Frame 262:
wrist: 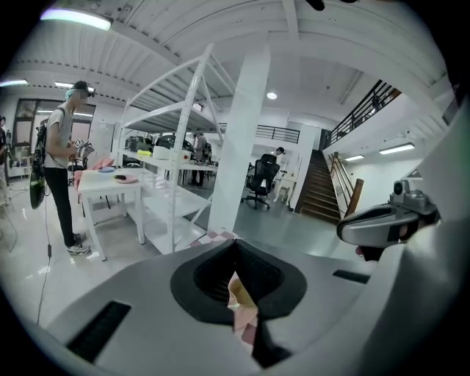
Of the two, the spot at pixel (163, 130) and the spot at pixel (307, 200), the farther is the spot at pixel (307, 200).
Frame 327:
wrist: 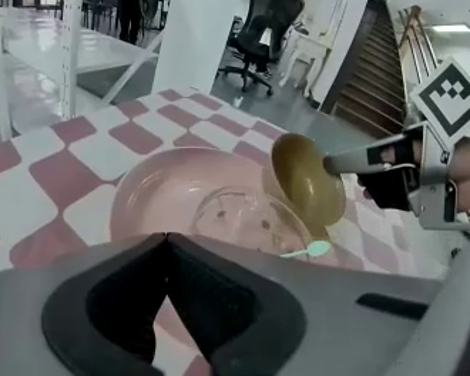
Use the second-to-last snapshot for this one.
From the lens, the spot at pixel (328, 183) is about 320 cm away.
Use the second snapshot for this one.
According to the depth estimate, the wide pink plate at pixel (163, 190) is 25 cm from the camera.
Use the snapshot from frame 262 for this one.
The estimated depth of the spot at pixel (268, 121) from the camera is 578 cm.
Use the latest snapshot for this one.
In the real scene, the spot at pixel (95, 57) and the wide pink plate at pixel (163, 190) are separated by 75 cm, point to point.
